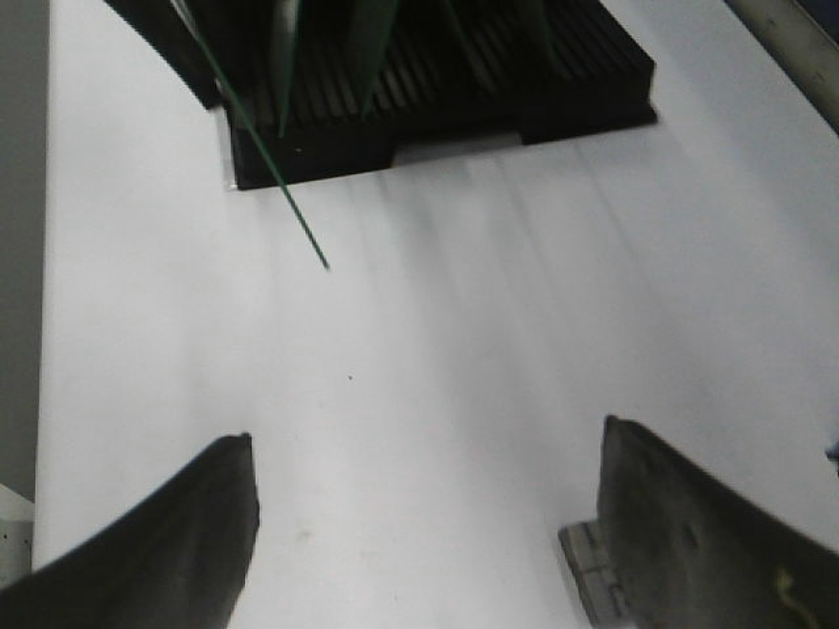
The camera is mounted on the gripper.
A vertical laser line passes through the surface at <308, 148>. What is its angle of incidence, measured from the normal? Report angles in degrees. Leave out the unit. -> 81
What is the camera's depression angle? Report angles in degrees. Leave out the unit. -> 59
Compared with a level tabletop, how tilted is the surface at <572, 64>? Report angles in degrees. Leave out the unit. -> 3
